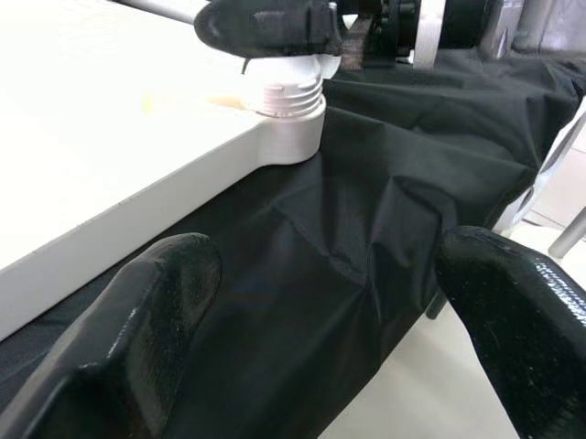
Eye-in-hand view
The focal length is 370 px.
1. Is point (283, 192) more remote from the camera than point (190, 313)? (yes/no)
yes
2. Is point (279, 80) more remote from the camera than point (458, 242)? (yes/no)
yes
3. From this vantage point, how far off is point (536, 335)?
2.5 in
